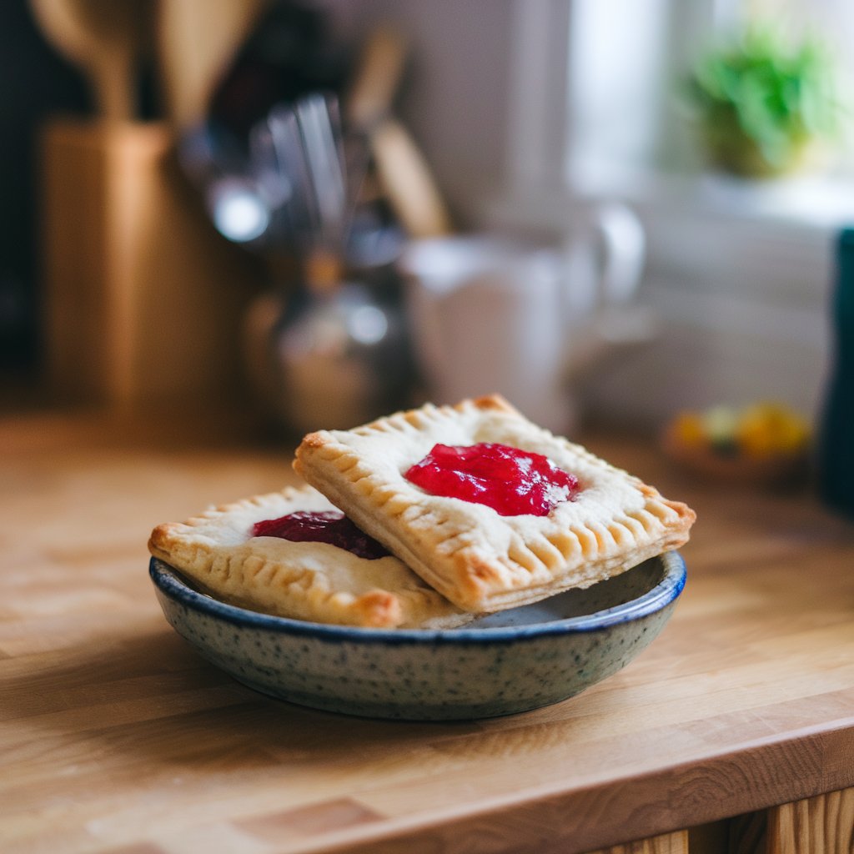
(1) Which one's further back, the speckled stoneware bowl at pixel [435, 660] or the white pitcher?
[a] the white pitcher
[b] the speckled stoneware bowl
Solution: [a] the white pitcher
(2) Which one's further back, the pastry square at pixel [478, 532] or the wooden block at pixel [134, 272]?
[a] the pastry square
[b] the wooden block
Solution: [b] the wooden block
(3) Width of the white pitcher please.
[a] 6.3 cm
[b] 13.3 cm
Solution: [b] 13.3 cm
